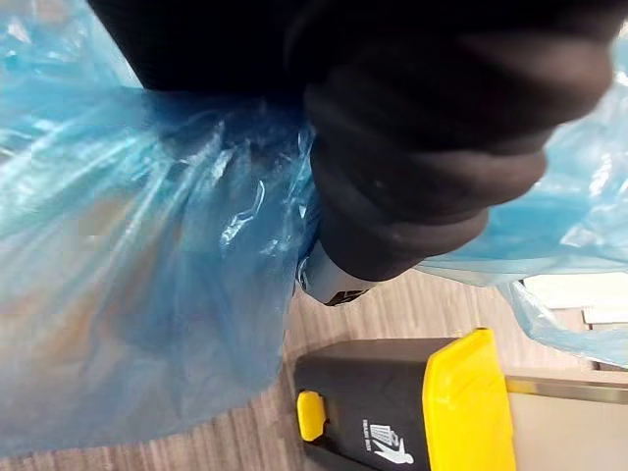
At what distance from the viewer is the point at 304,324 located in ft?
2.817

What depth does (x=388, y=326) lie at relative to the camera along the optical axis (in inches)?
45.22

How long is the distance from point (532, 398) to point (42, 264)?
947 mm

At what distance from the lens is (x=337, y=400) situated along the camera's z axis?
73.7cm

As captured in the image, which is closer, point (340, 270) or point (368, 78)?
point (368, 78)

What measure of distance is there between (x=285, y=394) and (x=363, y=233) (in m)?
0.819

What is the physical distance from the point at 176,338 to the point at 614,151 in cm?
14.6

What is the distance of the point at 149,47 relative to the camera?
0.070 meters

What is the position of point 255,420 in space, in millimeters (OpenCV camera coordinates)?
(-159, 422, 719)

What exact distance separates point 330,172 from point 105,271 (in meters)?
0.073

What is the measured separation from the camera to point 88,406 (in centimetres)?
8.7

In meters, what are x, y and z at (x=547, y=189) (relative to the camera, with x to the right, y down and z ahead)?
(0.065, -0.016, 0.086)

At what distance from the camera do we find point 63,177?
90mm

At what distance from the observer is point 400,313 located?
1226 mm

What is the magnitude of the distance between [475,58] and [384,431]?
71.6 centimetres

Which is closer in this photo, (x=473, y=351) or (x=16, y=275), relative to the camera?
(x=16, y=275)

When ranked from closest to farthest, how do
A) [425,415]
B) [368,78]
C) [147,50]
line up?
1. [368,78]
2. [147,50]
3. [425,415]

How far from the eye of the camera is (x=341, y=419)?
28.68 inches

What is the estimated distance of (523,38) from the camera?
0.038 metres

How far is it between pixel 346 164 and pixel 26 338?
10.0 centimetres

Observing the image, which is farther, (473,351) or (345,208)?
(473,351)

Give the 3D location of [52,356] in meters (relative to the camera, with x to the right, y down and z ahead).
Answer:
(-0.077, 0.032, 0.085)

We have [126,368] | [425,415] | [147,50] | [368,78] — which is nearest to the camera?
[368,78]
